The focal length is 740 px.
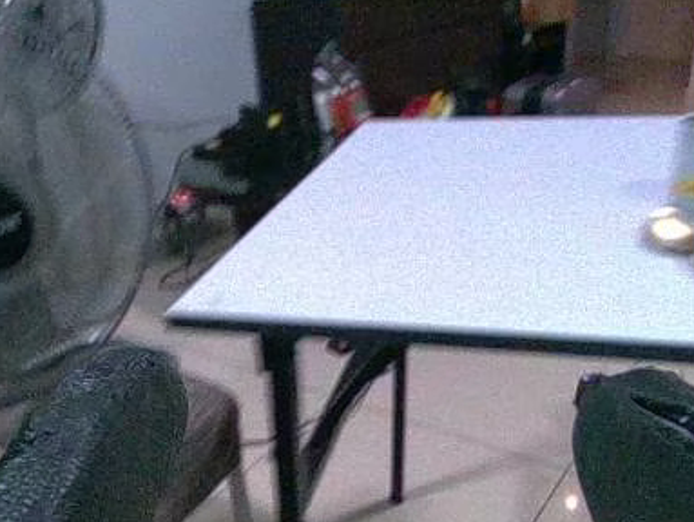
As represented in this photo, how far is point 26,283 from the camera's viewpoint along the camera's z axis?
2.608 ft

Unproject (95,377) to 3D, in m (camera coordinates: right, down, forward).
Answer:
(-0.028, 0.013, 0.081)

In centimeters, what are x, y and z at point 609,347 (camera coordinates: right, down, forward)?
(16.1, 5.4, 46.0)

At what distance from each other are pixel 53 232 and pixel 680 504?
2.707 ft

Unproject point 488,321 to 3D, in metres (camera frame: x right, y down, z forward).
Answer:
(0.092, 0.041, 0.489)

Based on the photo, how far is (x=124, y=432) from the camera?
76 millimetres

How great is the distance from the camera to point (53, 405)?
0.248 feet

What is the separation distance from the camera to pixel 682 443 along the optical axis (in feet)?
0.247

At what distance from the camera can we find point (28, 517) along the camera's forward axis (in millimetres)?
59

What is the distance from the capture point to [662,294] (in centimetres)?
51.3

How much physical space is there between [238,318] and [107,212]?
16.49 inches

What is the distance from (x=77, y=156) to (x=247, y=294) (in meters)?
0.387

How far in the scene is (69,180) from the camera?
2.734 feet

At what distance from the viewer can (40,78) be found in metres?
0.815

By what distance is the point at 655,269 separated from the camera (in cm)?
55.1

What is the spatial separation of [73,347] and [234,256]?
0.372 meters

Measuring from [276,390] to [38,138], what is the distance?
0.413 metres
